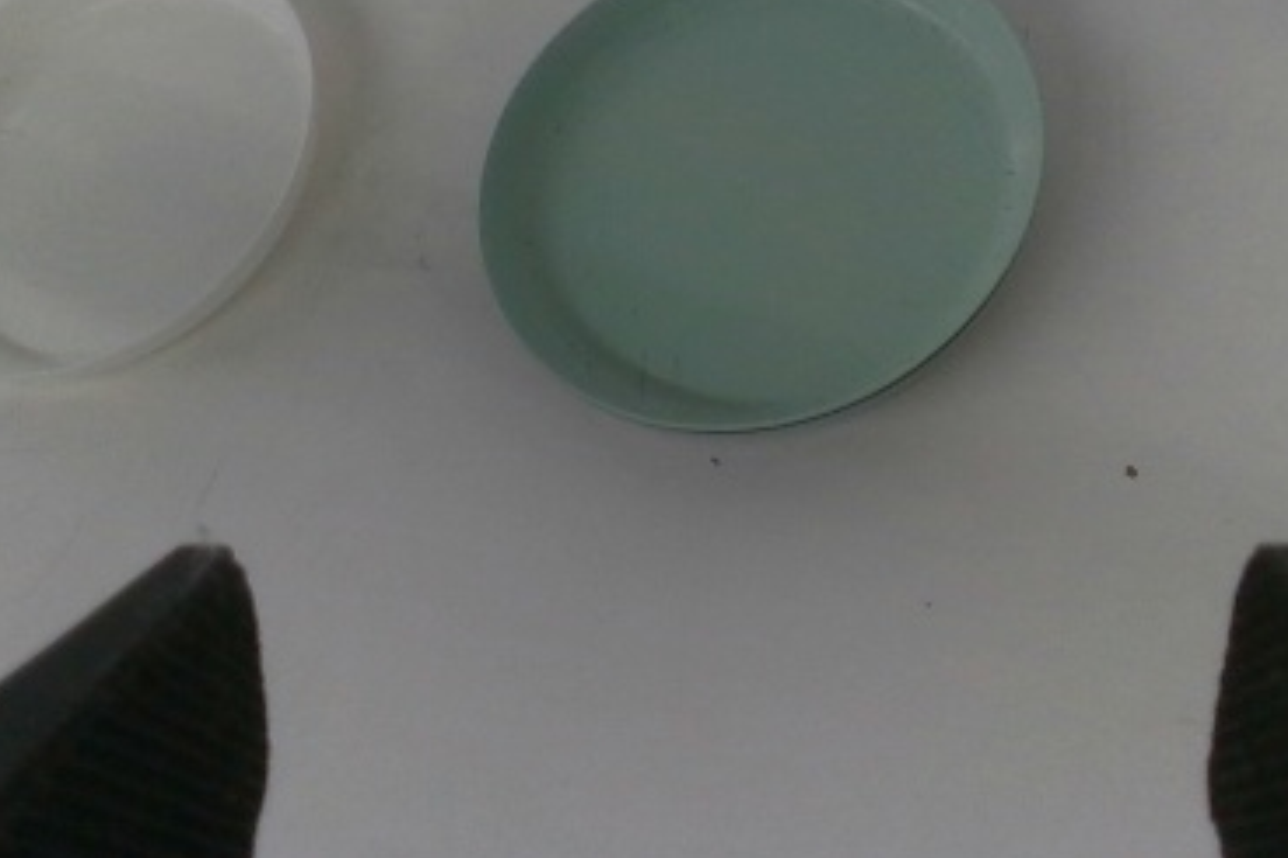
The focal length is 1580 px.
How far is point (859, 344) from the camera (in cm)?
48.8
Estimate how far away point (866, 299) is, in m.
0.495
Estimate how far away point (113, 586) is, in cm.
53.1
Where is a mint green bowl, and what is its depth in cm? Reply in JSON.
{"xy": [768, 159], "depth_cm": 52.8}
